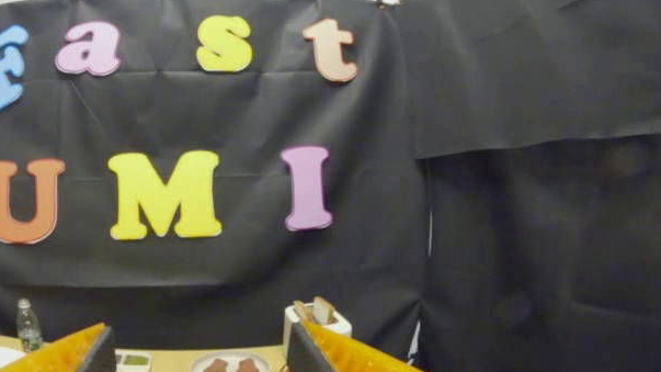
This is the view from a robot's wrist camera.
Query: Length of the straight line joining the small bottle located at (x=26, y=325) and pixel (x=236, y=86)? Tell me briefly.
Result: Roughly 107.3 centimetres.
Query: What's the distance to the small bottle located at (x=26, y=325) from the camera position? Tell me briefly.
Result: Roughly 54.8 centimetres from the viewpoint.
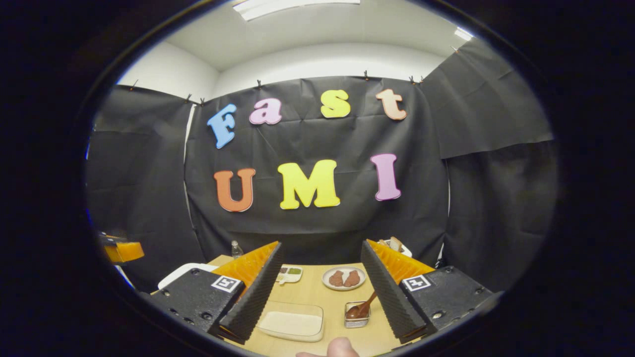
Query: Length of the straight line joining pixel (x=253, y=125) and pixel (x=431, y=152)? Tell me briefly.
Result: Roughly 127.7 centimetres.
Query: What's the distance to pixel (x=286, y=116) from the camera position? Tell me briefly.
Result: Roughly 100.4 centimetres from the viewpoint.
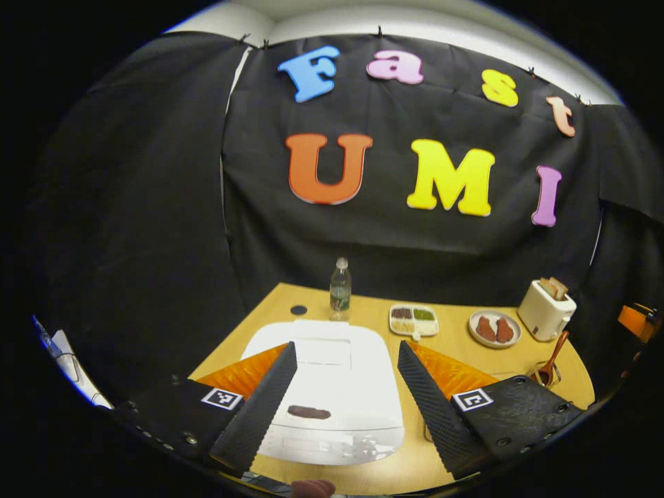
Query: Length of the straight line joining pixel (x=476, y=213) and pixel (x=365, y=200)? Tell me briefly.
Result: Roughly 42.4 centimetres.
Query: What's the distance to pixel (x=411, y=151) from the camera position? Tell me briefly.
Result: Roughly 67.1 centimetres from the viewpoint.
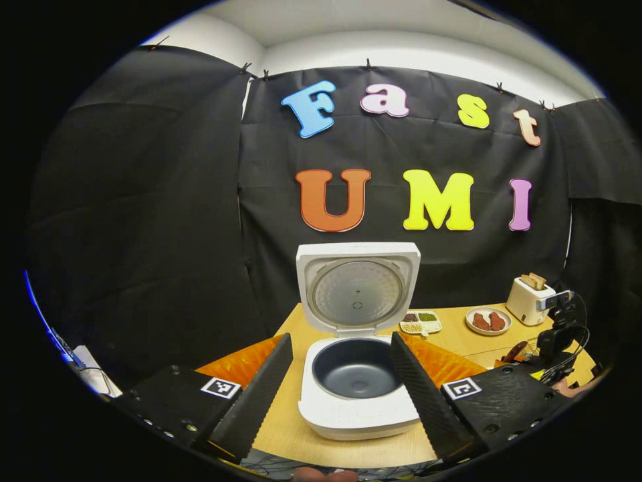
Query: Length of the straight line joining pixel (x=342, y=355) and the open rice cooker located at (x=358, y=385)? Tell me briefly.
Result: Roughly 9.1 centimetres.
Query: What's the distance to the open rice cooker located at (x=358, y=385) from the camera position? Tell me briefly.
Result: Roughly 36.9 centimetres from the viewpoint.
